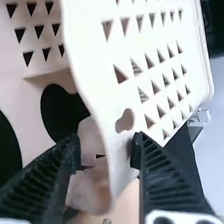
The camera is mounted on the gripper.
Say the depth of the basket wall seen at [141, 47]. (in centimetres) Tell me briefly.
The camera is separated from the basket wall seen at [141, 47] by 17.9 centimetres.

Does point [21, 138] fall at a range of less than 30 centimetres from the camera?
Yep.

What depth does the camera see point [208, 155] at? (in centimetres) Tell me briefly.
The z-distance from the camera to point [208, 155] is 116.3 centimetres.

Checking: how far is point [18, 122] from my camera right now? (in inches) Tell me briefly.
The distance between the lens and point [18, 122] is 6.6 inches.

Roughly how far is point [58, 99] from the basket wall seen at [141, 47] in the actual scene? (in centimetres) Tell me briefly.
Point [58, 99] and the basket wall seen at [141, 47] sit about 7.6 centimetres from each other.

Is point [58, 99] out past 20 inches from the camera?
Nope.

